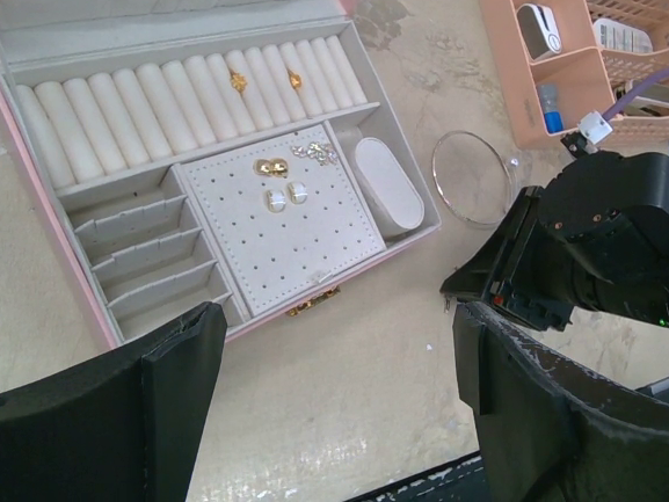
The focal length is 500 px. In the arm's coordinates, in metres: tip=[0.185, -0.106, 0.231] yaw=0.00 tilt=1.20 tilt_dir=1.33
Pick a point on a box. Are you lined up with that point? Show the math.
Box: pixel (79, 12)
Going straight down, the gripper lands at: (184, 350)
Error right in the picture ≈ -0.090 m
Error up in the picture ≈ 0.159 m
Picture right, in the arm's axes = (cos(yaw), sin(yaw)) = (cos(0.00), sin(0.00)) = (1.000, 0.000)
Picture up, in the arm's axes = (-sin(yaw), cos(yaw)) = (0.000, 1.000)
Move = error right · picture right + error up · picture up = -0.090 · (1.000, 0.000) + 0.159 · (0.000, 1.000) = (-0.090, 0.159) m
New position = tip + move = (0.185, -0.106) + (-0.090, 0.159) = (0.095, 0.053) m
Distance to move = √((-0.090)² + 0.159²) = 0.183 m
Lined up (within 0.02 m)? 0.183 ≥ 0.02, so no
